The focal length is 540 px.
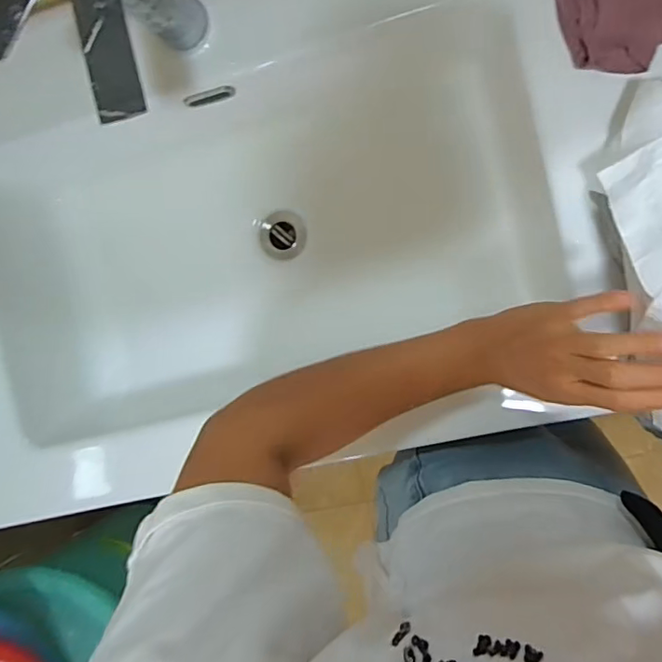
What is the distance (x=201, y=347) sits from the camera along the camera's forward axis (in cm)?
77.3

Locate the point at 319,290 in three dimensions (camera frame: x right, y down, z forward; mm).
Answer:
(-12, -57, 680)

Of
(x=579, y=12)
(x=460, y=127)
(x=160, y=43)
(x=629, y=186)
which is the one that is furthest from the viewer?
(x=460, y=127)

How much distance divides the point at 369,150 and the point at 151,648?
515 mm

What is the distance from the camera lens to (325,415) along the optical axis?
16.15 inches

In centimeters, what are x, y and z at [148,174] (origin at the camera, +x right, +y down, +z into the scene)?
(-24.1, -21.5, 71.8)

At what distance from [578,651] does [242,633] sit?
0.481 feet

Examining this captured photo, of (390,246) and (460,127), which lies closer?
(460,127)

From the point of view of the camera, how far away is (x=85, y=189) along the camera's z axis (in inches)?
26.39

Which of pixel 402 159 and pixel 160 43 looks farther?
pixel 402 159

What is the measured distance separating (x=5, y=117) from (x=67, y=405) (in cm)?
33.3

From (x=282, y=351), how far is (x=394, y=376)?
29.3 centimetres

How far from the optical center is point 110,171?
0.689 meters

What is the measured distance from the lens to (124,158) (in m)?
0.695

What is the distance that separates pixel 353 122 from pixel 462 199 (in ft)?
0.500

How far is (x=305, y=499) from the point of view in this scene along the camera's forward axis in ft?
4.473

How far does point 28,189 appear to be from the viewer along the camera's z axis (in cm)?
62.3

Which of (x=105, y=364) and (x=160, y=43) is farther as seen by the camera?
(x=105, y=364)

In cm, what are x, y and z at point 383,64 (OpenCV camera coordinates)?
(5.7, -28.6, 54.1)

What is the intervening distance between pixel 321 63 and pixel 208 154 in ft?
0.837

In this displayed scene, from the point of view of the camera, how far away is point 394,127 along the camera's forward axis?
0.584m

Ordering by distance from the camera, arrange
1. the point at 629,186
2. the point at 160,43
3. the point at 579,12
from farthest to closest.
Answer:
the point at 160,43
the point at 579,12
the point at 629,186

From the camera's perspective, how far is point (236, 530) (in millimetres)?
296
